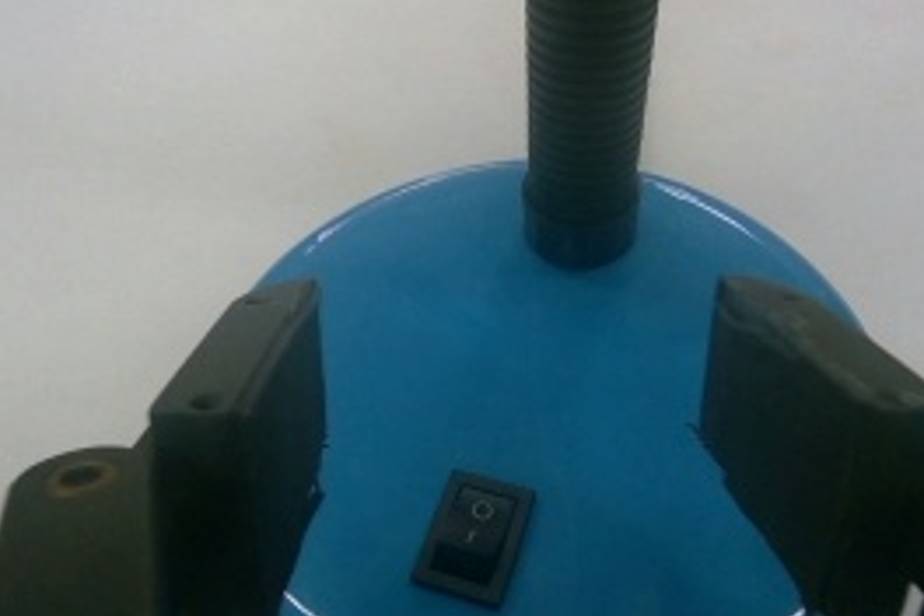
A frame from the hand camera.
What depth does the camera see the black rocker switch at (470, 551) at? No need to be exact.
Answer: 12 centimeters
